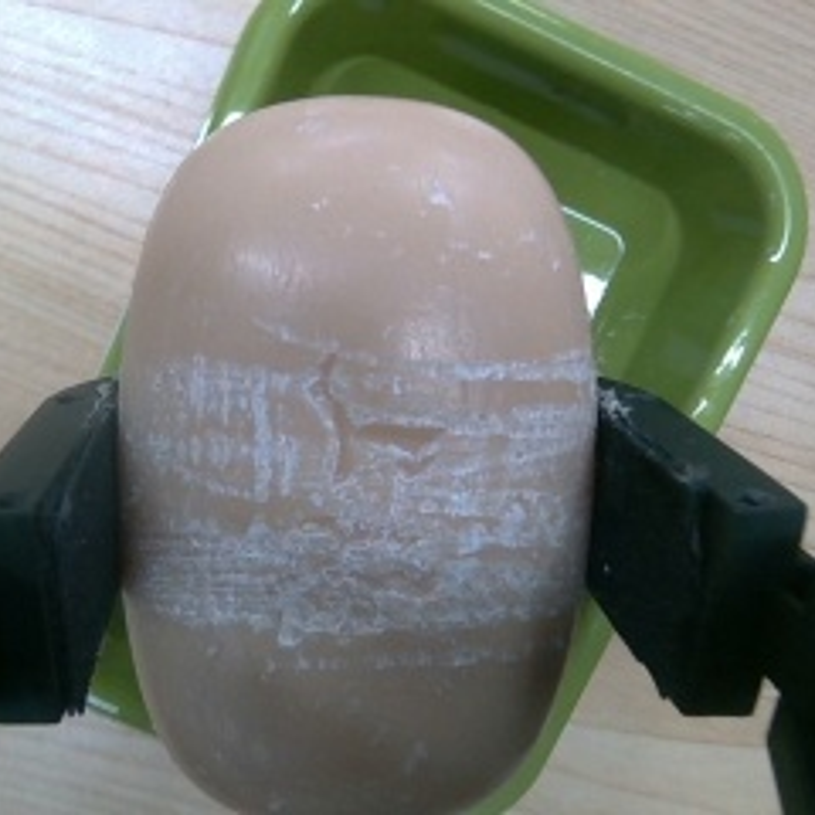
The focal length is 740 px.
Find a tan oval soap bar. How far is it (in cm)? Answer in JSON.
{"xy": [358, 368], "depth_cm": 7.2}
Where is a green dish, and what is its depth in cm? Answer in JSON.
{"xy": [667, 168], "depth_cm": 12.7}
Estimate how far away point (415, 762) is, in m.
0.079
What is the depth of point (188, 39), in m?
0.142
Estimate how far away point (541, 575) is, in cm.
8.0
